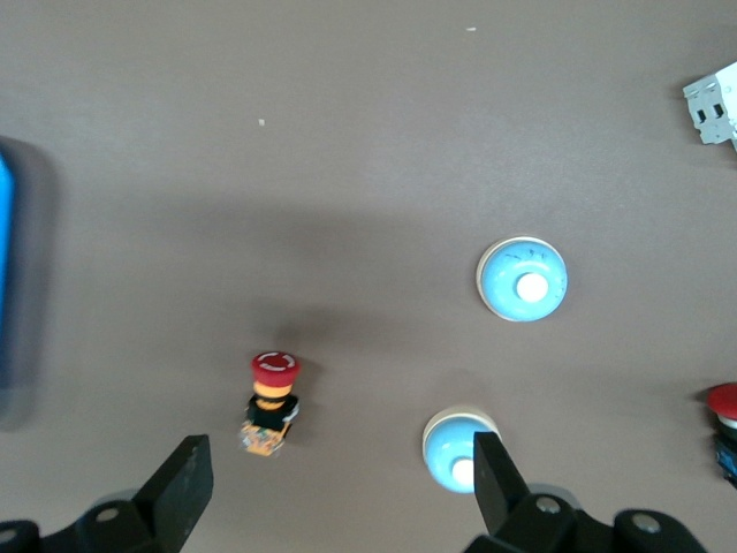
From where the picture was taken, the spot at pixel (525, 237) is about 33 cm away.
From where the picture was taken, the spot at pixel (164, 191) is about 36 cm away.
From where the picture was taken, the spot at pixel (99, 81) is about 35 cm away.
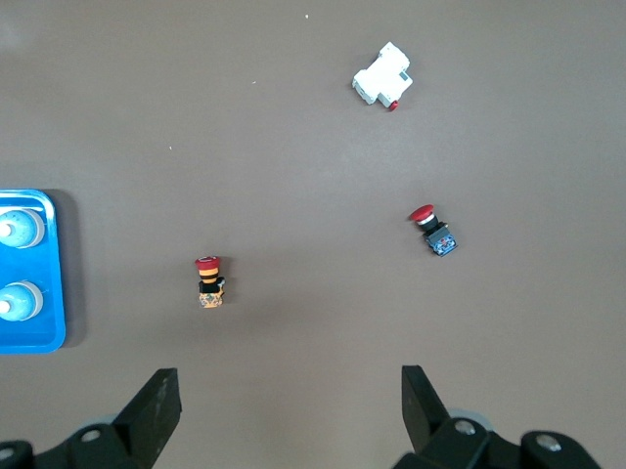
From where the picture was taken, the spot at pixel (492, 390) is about 64 cm away.
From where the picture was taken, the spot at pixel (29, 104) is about 59 cm away.
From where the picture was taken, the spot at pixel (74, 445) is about 10 cm away.
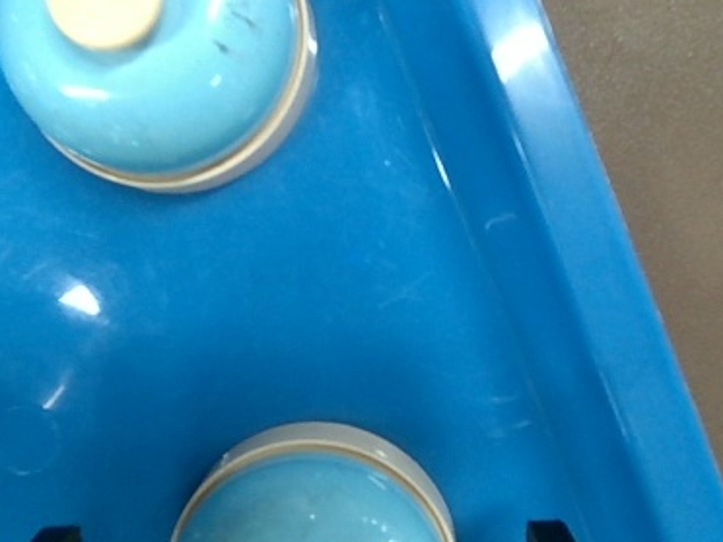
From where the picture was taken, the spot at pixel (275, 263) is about 17 cm away.
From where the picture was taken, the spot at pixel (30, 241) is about 17 cm away.
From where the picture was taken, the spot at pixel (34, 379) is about 18 cm away.
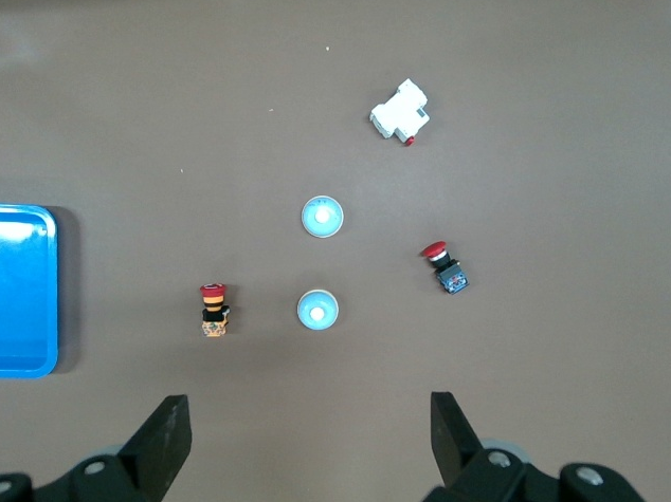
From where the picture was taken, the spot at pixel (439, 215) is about 65 cm away.
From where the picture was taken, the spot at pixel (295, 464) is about 66 cm away.
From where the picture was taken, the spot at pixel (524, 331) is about 66 cm away.
